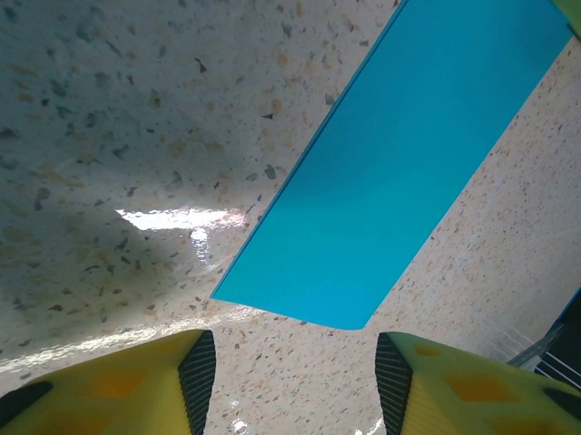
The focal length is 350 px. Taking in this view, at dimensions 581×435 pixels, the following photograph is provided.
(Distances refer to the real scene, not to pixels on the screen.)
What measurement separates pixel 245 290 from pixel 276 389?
0.229ft

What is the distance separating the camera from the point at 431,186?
0.499 ft

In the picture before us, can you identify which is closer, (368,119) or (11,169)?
(11,169)

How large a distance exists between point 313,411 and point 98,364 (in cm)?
15.8

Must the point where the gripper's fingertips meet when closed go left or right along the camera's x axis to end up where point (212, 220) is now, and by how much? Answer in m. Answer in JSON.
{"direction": "left", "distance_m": 0.023}

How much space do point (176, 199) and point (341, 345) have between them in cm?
12.5

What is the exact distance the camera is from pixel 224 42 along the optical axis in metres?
0.08

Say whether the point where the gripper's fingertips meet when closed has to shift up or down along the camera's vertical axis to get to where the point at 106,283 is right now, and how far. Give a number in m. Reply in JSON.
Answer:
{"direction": "up", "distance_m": 0.017}

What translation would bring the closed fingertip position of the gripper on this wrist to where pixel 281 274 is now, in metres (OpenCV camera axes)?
(-0.004, -0.014, 0.032)

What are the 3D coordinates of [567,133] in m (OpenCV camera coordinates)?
(0.166, -0.050, 0.209)

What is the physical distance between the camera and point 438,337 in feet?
0.84

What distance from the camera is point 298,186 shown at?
109 millimetres

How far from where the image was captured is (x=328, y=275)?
0.14m

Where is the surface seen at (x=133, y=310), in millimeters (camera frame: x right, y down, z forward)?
(-43, 26, 97)

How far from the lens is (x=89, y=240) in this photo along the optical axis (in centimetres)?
8.1

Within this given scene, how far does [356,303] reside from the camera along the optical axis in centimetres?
16.4

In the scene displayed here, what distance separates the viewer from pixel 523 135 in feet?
0.58

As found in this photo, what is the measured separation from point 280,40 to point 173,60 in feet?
0.09

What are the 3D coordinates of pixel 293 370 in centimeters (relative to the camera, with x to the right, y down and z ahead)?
(0.1, 7.0, 16.2)

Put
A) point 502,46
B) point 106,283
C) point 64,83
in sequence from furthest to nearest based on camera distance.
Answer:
point 502,46 → point 106,283 → point 64,83

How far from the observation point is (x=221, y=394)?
0.14 meters

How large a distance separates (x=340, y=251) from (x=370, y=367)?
0.11 m

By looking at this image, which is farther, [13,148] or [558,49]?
[558,49]

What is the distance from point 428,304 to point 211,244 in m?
0.16

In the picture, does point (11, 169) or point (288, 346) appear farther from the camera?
point (288, 346)

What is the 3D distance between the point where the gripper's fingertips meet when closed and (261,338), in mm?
47

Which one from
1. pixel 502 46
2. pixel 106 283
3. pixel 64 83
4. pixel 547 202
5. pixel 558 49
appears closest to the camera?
pixel 64 83
